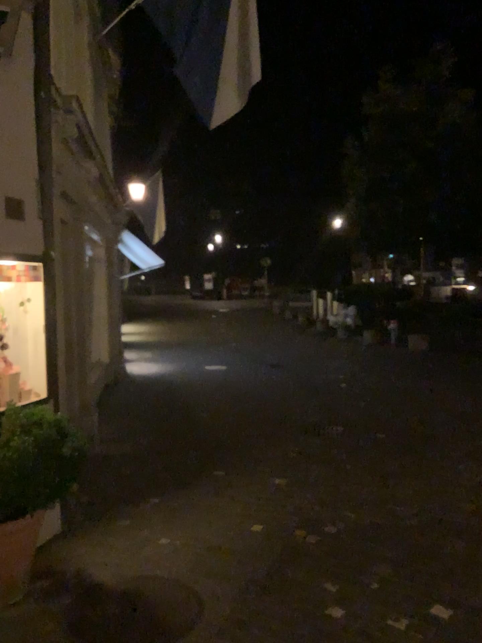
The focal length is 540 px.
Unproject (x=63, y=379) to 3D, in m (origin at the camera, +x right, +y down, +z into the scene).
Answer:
(-1.43, 0.52, 4.36)

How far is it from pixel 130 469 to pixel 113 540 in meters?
1.41

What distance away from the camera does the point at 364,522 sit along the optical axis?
12.5 feet

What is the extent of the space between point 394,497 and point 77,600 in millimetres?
2510

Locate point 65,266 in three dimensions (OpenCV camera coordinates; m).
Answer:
(-1.40, -0.39, 4.34)

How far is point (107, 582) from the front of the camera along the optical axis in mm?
3055

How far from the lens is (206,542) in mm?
3543

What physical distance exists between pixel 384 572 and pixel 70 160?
3.80m

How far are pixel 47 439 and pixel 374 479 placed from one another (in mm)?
2976

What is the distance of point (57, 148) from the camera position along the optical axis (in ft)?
13.4

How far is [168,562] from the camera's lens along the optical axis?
328cm

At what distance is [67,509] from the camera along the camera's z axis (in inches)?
157

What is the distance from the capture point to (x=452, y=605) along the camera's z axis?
9.09ft

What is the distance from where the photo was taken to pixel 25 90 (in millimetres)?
3416

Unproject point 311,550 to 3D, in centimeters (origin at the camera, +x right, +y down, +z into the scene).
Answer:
(45, 149, 341)

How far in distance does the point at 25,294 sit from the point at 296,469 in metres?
2.83

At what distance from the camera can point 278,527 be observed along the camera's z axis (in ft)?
12.3
